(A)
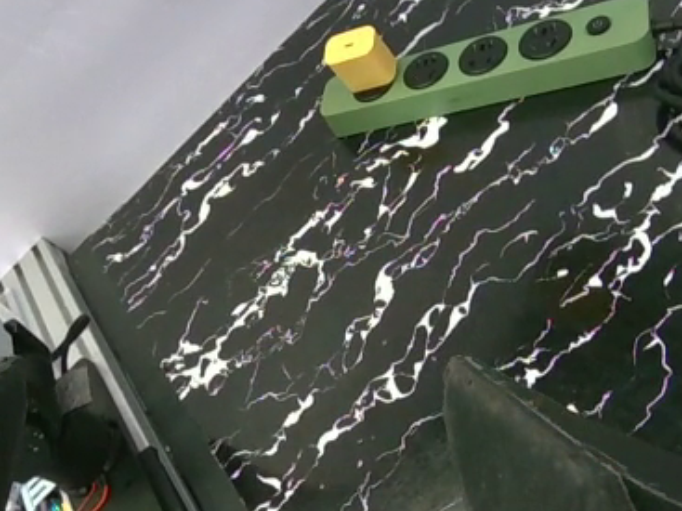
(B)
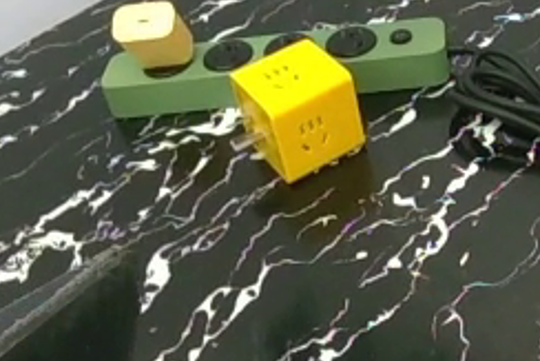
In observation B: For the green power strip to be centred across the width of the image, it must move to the left.
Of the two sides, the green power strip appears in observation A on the right.
